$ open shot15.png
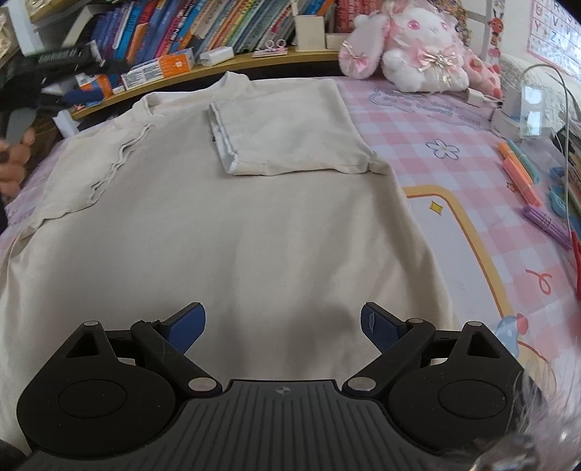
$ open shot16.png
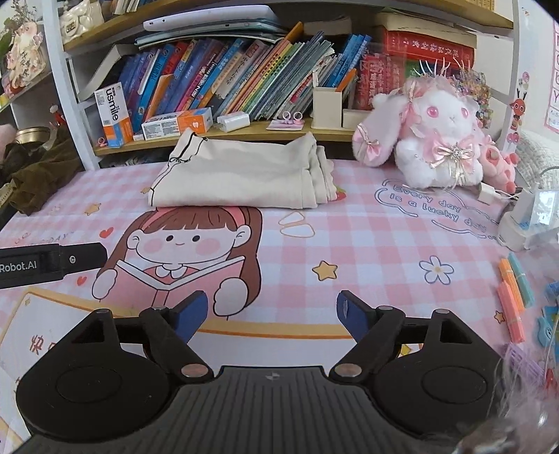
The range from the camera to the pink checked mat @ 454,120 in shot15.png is 301 millimetres.
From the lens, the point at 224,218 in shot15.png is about 224 millimetres away.
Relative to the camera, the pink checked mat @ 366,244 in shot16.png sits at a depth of 277 millimetres.
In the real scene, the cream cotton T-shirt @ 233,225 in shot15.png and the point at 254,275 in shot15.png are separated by 52 millimetres, point to point.
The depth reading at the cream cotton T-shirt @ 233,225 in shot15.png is 219 millimetres.
